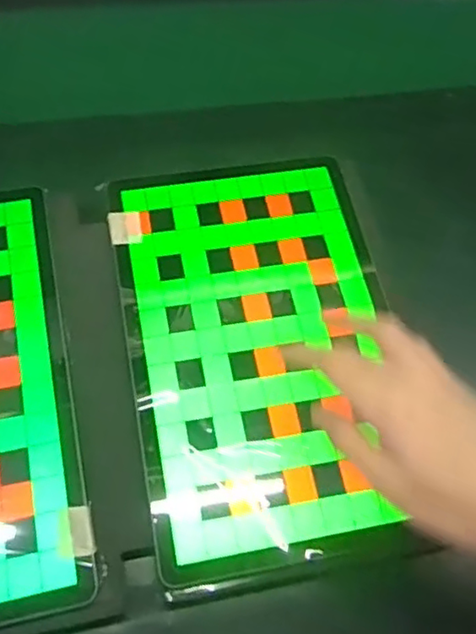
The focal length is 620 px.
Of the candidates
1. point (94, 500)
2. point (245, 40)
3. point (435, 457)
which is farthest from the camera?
point (245, 40)

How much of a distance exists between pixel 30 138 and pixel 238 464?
290mm

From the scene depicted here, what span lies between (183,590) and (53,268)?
200 mm

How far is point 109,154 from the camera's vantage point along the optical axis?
0.464 m

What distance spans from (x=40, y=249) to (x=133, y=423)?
0.416 ft

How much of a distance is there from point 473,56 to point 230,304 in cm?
35.6

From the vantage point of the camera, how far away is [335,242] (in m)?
0.417

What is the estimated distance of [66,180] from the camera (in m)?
0.463

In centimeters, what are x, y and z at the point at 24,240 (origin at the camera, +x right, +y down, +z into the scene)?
(-13.8, -5.0, 38.9)

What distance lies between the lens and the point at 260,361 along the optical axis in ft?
1.243

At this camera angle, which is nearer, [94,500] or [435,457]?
[435,457]

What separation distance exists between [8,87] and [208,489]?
358mm

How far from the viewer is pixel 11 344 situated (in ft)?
1.192

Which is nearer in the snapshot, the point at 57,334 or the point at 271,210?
the point at 57,334

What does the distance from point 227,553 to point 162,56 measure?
40.0cm

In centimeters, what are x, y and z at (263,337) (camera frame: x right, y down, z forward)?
(1.5, 1.1, 38.4)

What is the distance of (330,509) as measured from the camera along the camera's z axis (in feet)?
1.151

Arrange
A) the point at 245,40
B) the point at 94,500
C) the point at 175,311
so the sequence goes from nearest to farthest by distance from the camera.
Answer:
the point at 94,500, the point at 175,311, the point at 245,40

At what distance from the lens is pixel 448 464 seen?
0.267 m

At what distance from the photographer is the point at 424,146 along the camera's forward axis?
19.55 inches

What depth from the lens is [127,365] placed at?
1.206ft

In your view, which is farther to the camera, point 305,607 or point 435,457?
point 305,607

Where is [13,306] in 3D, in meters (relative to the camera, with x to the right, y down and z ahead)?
(-0.138, -0.007, 0.371)
